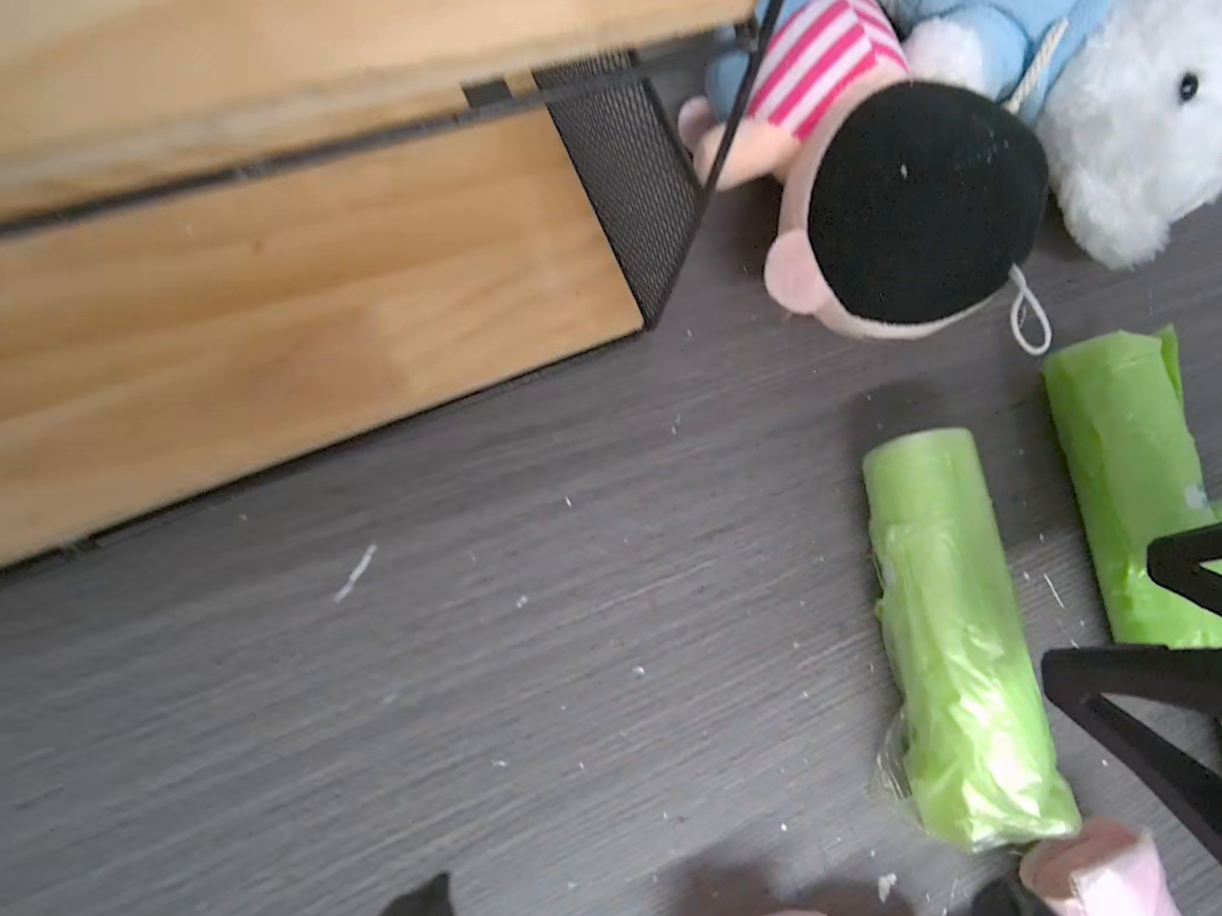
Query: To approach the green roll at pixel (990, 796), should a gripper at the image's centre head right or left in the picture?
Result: right
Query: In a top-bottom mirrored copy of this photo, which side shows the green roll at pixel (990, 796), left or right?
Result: right
